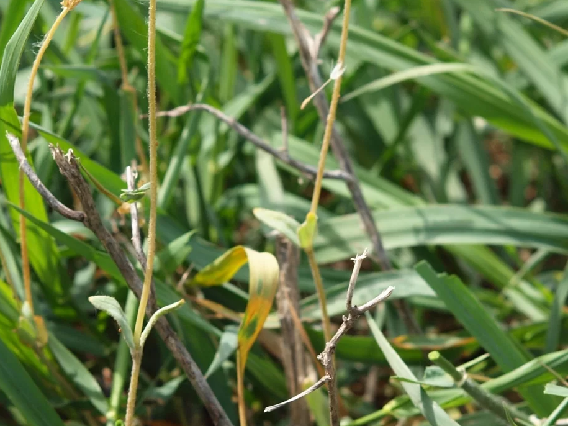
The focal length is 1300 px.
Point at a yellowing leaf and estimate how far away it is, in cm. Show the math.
Pixel: (256, 289)
Endpoints: (239, 246), (243, 368)
Size in the image = √((243 - 239)² + (368 - 246)²) = 122 px
True size ≈ 3.2 cm
Distance from the camera = focal length × true size / size in the image = 1300 × 3.2 / 122 = 34.1 cm
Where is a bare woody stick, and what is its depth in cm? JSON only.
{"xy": [321, 106], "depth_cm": 37.9}
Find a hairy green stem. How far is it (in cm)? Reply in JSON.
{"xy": [152, 100], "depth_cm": 29.8}
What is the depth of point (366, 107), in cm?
47.1
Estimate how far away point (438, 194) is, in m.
0.457
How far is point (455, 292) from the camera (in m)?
0.343
